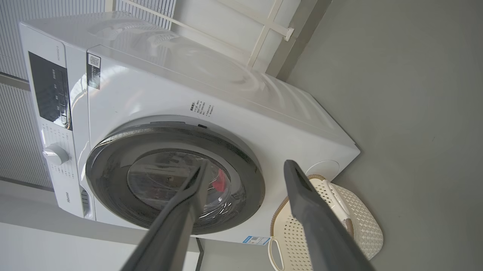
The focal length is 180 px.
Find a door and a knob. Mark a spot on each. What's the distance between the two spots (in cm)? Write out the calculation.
Door: at (251, 180), depth ≈ 47.4 cm
Knob: at (54, 154), depth ≈ 44.7 cm
Difference in the image plane ≈ 50.1 cm
Depth difference = 47.4 - 44.7 = 2.7 cm
Distance = √(difference in the image plane² + depth difference²) = √(50.1² + 2.7²) = 50.2 cm
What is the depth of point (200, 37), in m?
1.08
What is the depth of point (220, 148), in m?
0.41
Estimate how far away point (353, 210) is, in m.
0.38
